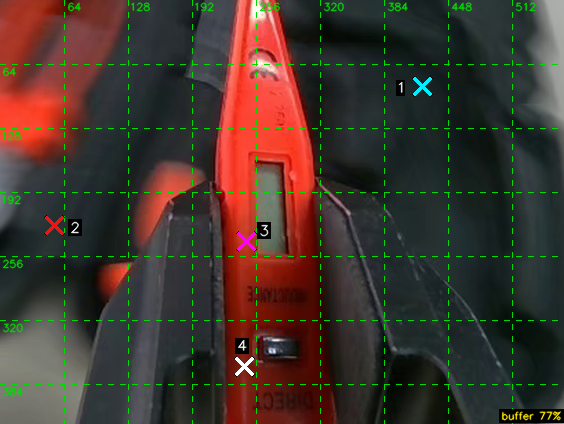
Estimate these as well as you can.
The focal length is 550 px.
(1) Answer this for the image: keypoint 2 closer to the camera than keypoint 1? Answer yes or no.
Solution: yes
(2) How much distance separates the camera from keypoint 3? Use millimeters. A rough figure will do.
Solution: 84 mm
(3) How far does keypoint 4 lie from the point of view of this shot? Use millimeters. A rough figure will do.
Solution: 79 mm
